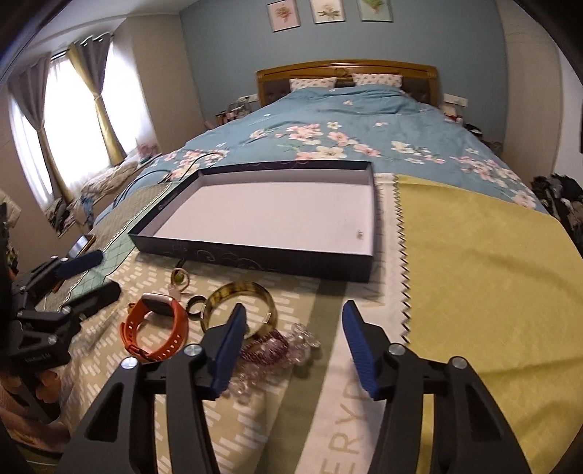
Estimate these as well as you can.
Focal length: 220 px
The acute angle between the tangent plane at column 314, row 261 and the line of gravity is 2°.
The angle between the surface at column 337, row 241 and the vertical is 89°.
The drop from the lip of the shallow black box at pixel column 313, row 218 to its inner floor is 2.9 centimeters.
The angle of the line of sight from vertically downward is 51°.
